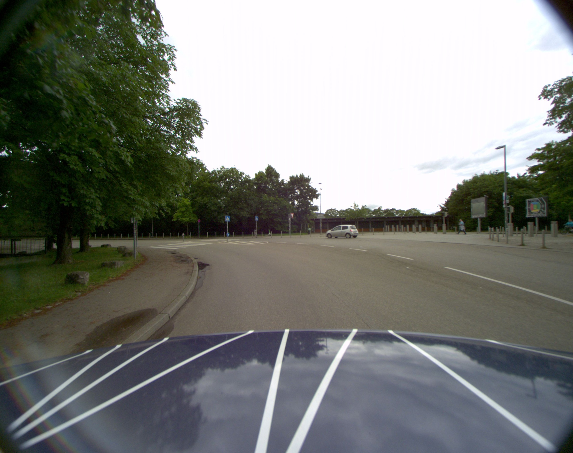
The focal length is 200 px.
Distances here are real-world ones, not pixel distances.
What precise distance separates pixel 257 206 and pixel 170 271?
30468 millimetres

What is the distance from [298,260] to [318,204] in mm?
35137

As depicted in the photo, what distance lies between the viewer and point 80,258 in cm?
1219

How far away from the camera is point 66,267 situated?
8.27 m

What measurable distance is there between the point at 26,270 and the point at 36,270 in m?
1.12

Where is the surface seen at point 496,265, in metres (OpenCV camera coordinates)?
(6.99, 1.25, 6.75)

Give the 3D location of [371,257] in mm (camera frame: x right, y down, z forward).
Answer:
(3913, 1338, 9387)

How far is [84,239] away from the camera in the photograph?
13.9 metres

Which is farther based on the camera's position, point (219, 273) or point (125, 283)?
point (219, 273)

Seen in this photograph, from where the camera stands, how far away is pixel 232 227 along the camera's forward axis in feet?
146

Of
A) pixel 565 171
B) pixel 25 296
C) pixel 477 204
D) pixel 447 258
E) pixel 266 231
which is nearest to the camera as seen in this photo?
pixel 25 296

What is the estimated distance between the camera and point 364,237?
73.3 ft

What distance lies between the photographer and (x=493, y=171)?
37.0 m

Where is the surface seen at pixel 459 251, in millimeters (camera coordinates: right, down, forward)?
(8481, 1134, 9960)

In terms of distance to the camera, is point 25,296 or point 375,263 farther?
point 375,263

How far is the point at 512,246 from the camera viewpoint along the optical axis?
37.4 feet

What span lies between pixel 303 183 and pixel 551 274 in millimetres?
38075

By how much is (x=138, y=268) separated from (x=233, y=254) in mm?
5699

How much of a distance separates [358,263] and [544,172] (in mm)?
27126

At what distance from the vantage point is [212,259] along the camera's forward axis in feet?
38.9

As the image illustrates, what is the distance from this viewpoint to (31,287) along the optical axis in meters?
5.28

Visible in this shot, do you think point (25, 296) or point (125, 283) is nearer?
point (25, 296)

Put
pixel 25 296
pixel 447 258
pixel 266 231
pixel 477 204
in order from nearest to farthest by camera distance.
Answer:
1. pixel 25 296
2. pixel 447 258
3. pixel 477 204
4. pixel 266 231
